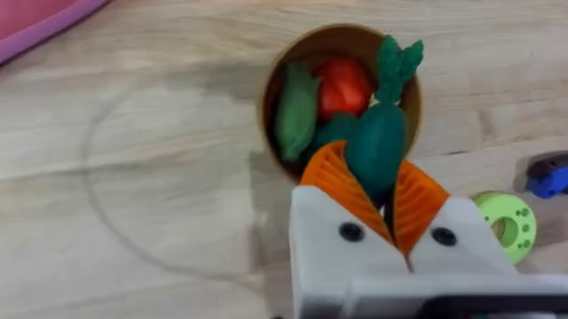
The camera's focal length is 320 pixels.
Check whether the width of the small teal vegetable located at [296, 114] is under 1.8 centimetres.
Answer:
nope
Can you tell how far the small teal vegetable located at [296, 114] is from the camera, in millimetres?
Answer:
about 297 millimetres
